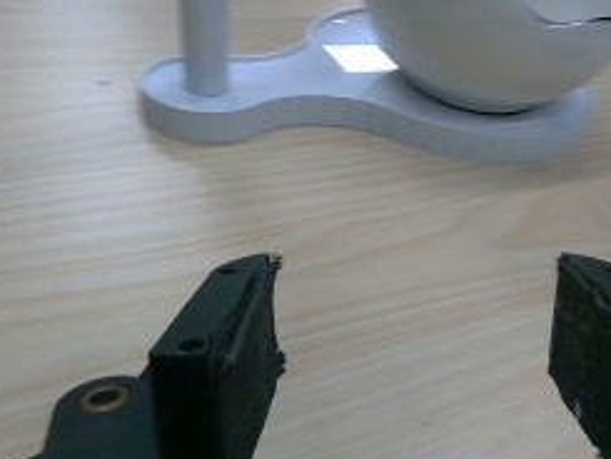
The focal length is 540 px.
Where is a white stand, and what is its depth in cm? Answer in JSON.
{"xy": [218, 98], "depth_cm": 23.5}
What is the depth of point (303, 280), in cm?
17.9
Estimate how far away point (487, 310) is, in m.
0.186
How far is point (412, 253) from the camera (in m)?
0.200
